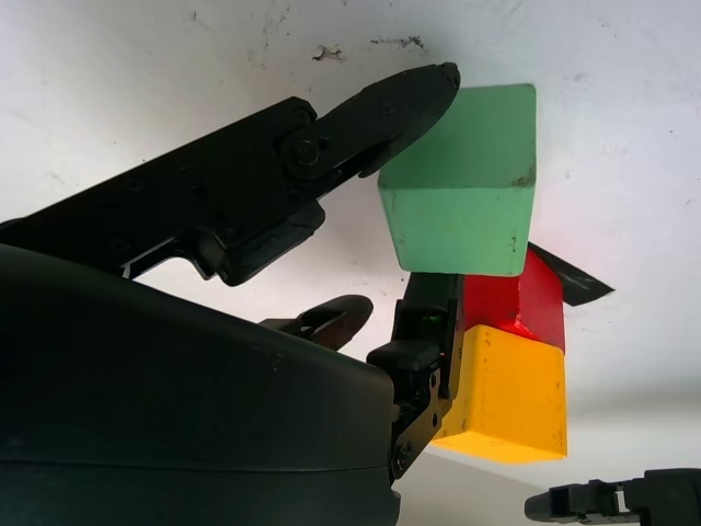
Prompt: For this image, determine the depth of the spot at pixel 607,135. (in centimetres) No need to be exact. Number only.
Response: 15

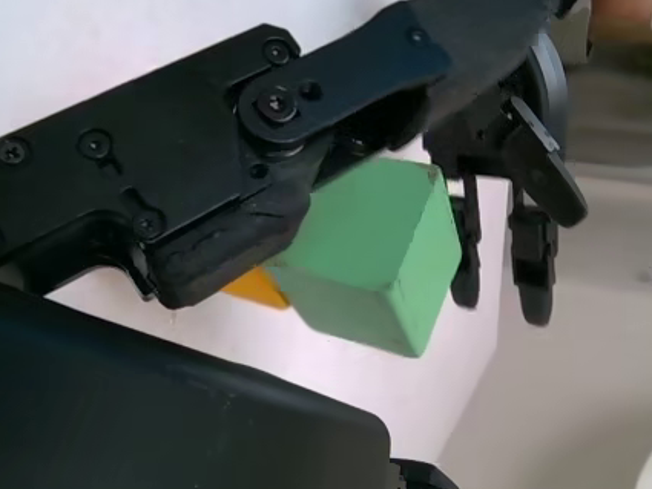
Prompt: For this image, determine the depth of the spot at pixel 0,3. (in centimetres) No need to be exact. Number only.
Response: 20

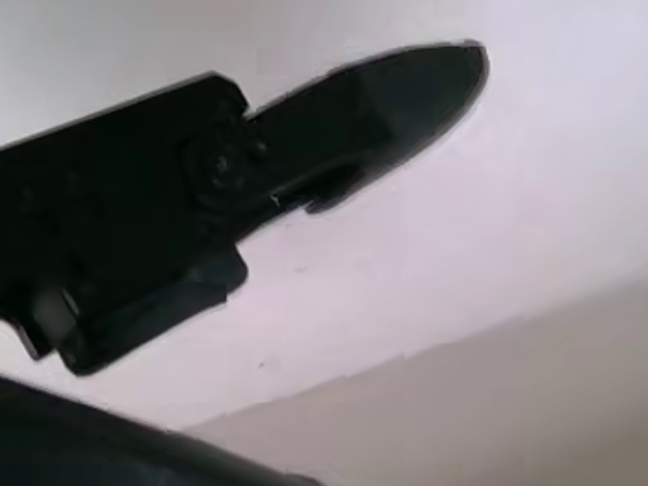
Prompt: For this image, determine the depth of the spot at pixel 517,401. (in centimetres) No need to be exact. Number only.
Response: 74

